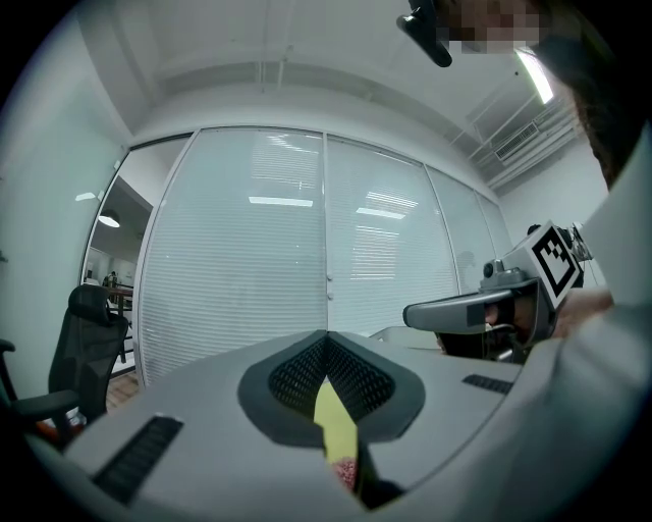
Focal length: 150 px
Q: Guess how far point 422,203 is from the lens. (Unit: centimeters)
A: Maybe 114.5 cm.
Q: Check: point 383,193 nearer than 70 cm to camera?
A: nope
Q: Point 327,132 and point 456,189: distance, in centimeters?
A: I get 160.0 cm.
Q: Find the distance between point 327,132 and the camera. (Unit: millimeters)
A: About 1069 mm.
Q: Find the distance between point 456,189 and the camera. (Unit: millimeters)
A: The camera is 1417 mm from point 456,189.
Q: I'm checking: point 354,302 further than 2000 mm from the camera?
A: nope
